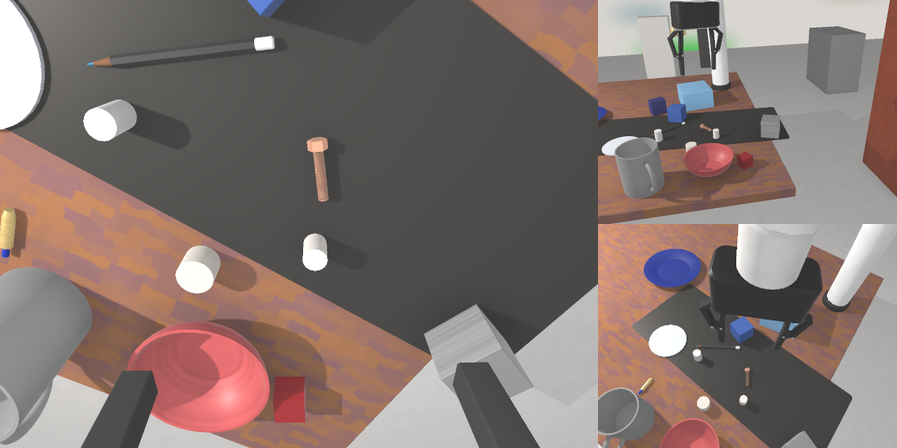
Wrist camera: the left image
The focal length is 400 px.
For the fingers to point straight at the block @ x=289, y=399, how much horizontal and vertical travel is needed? You'd go 0.009 metres to the left and 0.217 metres down.
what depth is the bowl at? Its depth is about 0.395 metres.
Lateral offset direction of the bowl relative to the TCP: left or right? Left, judging by the image.
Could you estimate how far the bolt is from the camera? 0.286 metres from the camera.
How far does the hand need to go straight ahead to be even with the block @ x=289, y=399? About 0.164 metres, forward only.
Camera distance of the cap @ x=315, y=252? Around 0.299 metres.
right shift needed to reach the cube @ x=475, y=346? yes
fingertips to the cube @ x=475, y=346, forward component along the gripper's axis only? 0.144 metres.
